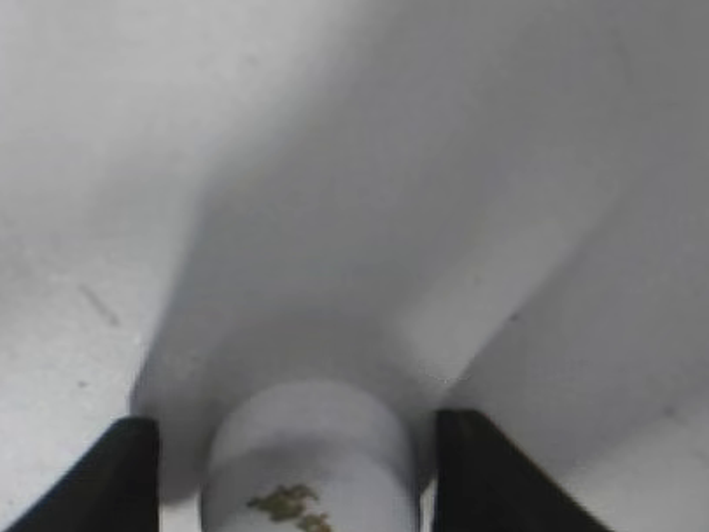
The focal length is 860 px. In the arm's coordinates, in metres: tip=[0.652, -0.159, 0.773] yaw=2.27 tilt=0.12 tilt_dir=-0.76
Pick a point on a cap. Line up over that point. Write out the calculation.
Cap: at (310, 504)
Going straight down, the gripper lands at: (302, 477)
Gap right in the picture ≈ 0.003 m
Gap up in the picture ≈ 0.009 m (measured parallel to the ground, though from here the point appears below the landing spot)
Picture right, in the arm's axes = (cos(yaw), sin(yaw)) = (cos(2.27), sin(2.27)) = (-0.644, 0.765)
Picture up, in the arm's axes = (-sin(yaw), cos(yaw)) = (-0.765, -0.644)
Move = gap right × picture right + gap up × picture up = 0.003 × (-0.644, 0.765) + 0.009 × (-0.765, -0.644) = (-0.009, -0.004) m
Target = tip + move = (0.652, -0.159) + (-0.009, -0.004) = (0.643, -0.163) m
Distance to move = √((-0.009)² + (-0.004)²) = 0.010 m
Lined up already (within 0.02 m)? 0.010 < 0.02, so yes
